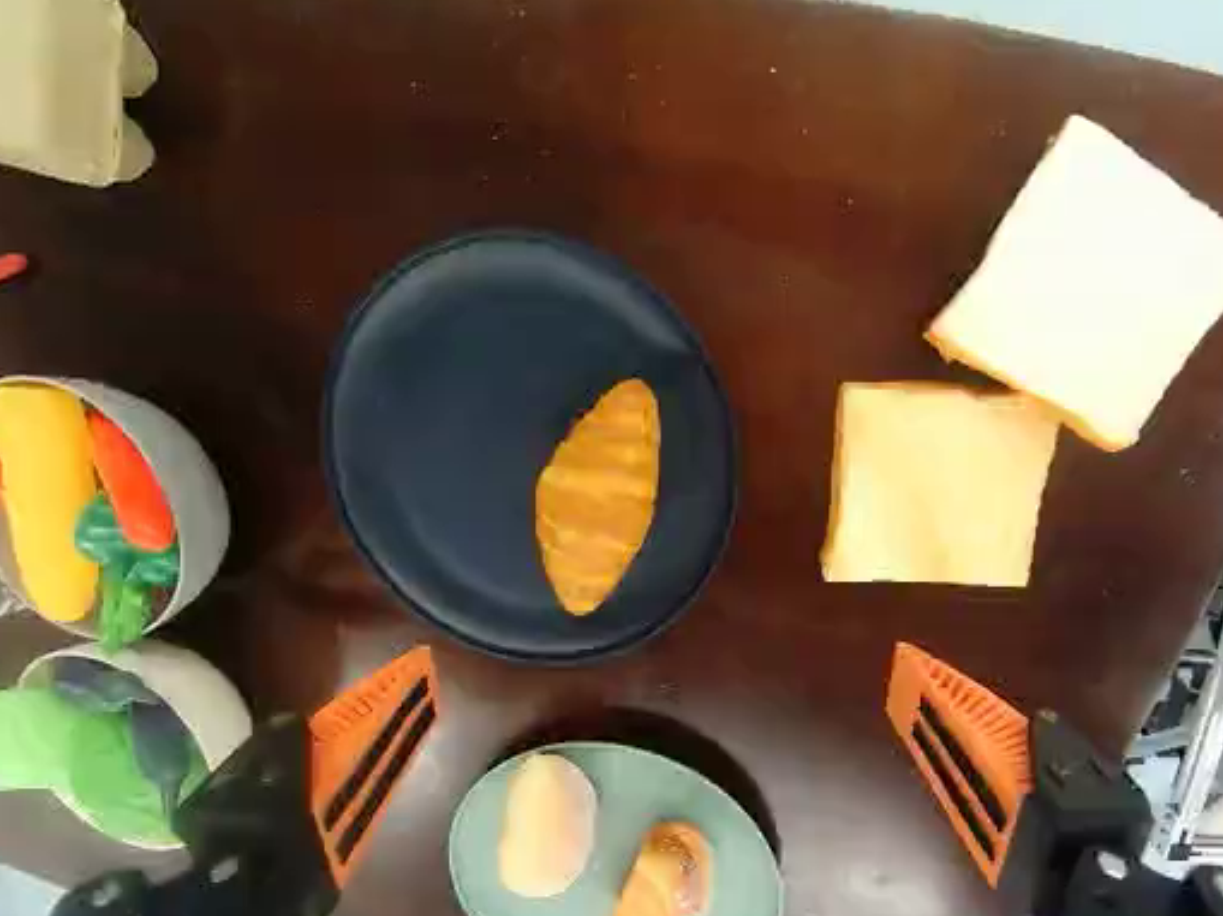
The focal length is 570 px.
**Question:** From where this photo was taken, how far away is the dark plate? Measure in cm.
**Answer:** ~36.1 cm

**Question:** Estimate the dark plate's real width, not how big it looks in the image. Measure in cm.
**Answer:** ~25.3 cm

